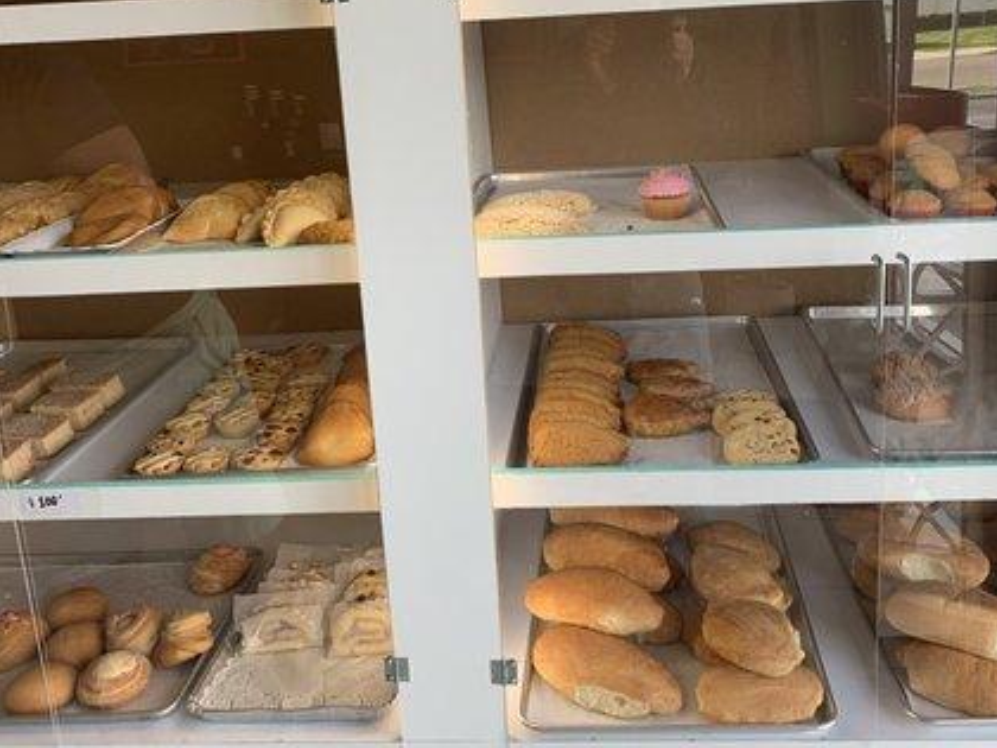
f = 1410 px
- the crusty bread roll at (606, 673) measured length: 0.2 m
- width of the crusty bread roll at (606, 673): 0.1 m
